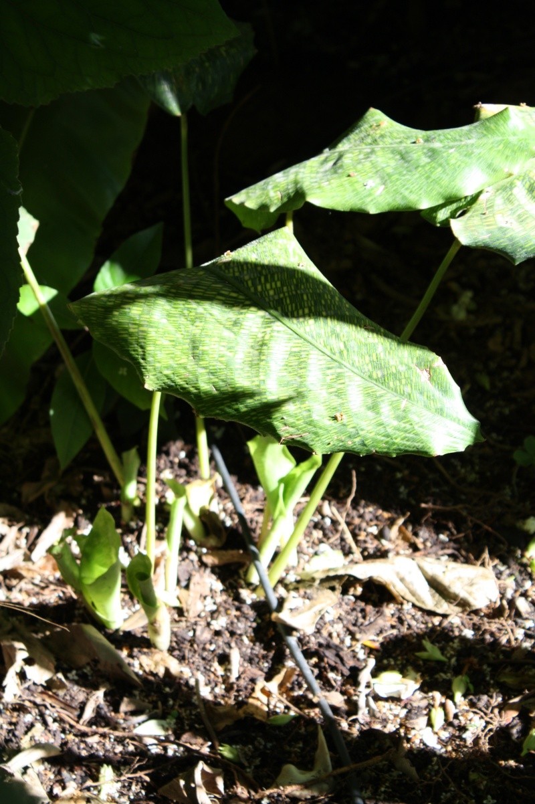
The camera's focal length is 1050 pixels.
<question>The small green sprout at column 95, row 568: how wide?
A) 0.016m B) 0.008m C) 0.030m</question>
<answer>C)</answer>
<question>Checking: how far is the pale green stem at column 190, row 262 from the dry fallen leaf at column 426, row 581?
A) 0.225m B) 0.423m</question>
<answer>A)</answer>
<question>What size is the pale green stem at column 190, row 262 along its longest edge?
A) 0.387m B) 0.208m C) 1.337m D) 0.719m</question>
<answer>B)</answer>
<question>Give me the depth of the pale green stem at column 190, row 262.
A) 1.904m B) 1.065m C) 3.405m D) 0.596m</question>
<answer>D)</answer>
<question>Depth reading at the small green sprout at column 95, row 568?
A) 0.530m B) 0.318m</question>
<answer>A)</answer>
